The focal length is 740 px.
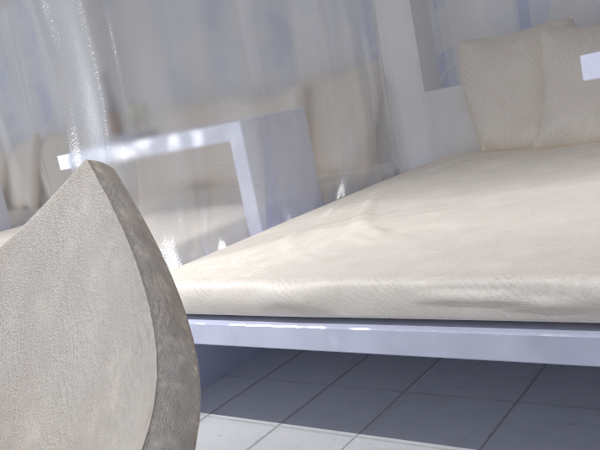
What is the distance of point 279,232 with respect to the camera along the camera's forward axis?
225 cm

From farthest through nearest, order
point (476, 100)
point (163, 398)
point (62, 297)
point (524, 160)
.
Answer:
point (476, 100)
point (524, 160)
point (62, 297)
point (163, 398)

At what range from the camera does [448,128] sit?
349 centimetres

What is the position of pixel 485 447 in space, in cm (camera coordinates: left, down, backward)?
(-39, 46, -158)

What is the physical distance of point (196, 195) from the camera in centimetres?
229

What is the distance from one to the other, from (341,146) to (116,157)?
127 centimetres

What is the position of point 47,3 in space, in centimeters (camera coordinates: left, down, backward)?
(68, -60, -197)

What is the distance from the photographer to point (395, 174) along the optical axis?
369cm

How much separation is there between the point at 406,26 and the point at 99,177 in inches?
108

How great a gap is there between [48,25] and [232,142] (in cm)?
73

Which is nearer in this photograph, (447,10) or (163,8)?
(163,8)

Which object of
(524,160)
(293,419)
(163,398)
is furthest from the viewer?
(524,160)

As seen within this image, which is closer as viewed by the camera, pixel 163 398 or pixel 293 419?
pixel 163 398

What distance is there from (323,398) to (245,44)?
1.21 metres

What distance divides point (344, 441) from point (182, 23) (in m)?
1.37

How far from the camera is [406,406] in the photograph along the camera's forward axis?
6.04 feet

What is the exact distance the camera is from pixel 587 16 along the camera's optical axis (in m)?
3.23

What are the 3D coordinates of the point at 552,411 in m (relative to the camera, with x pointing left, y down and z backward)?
(-0.56, 0.41, -1.68)

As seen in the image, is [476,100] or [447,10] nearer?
[476,100]

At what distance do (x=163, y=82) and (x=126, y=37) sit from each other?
174 mm

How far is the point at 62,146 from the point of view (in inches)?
179

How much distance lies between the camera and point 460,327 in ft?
4.71

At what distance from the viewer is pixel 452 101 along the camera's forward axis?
3.45 meters
